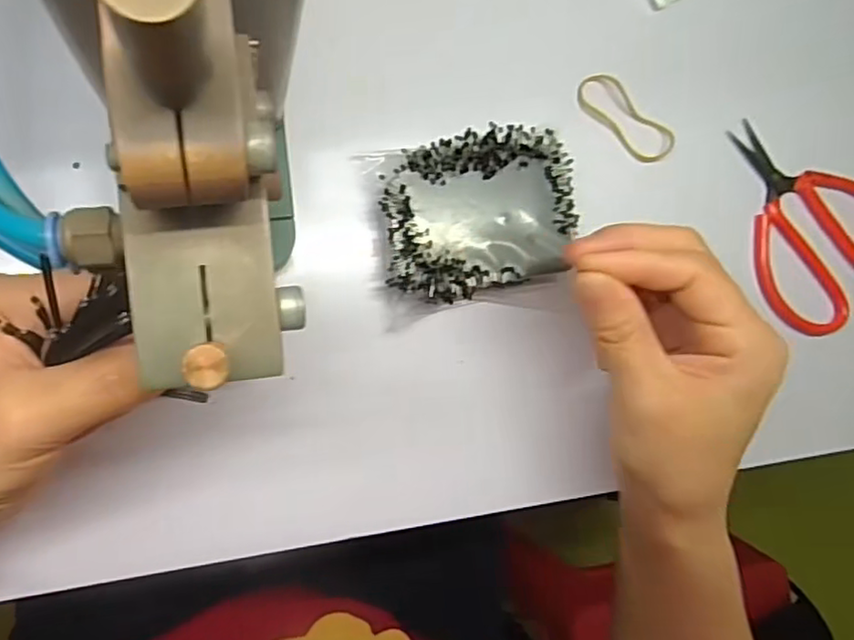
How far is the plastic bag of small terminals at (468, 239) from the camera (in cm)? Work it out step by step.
Opposite edges: (375, 243), (574, 192)
True size ≈ 9.5 cm
Apparent size = √((574 - 375)² + (243 - 192)²) = 205 px
Focal length ≈ 630 px
Distance from the camera = focal length · true size / apparent size = 630 · 9.5 / 205 = 29.2 cm
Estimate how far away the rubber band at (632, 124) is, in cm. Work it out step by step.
Opposite edges: (583, 79), (666, 158)
True size ≈ 5.7 cm
Apparent size = √((666 - 583)² + (158 - 79)²) = 115 px
Distance from the camera = focal length · true size / apparent size = 630 · 5.7 / 115 = 31.2 cm
